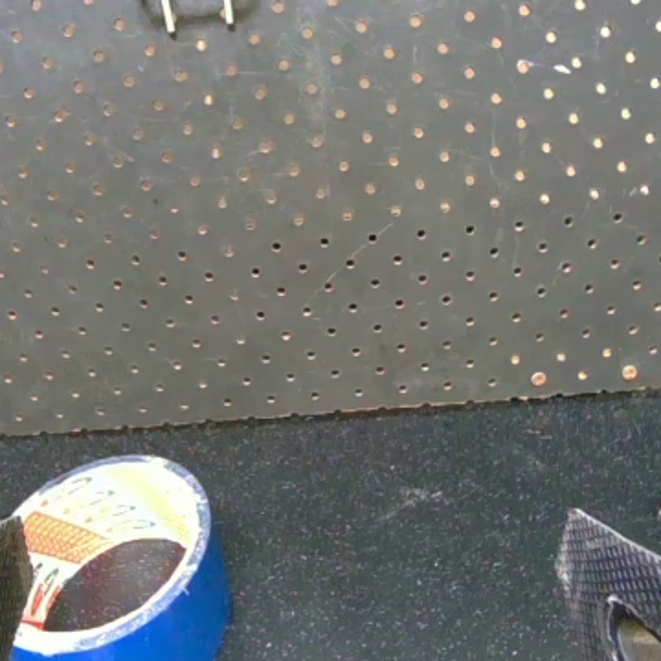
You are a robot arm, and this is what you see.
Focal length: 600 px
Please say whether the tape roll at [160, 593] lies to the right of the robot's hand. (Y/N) N
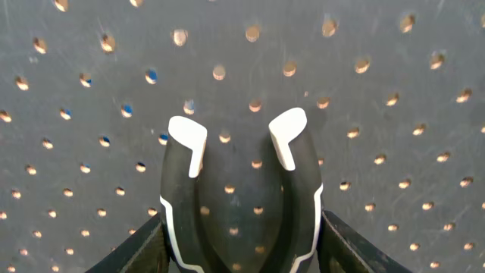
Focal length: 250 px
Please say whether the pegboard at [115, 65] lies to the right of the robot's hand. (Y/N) N
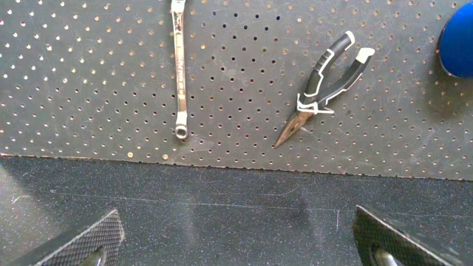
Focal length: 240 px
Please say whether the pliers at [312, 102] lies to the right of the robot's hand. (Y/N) Y
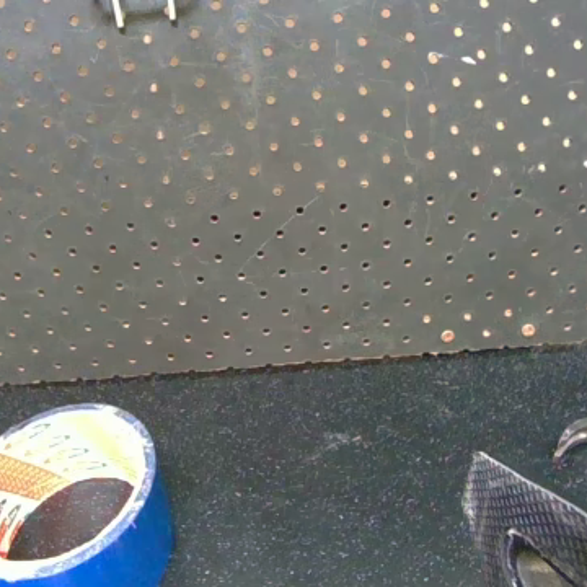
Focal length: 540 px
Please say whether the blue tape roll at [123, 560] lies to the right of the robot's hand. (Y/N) N
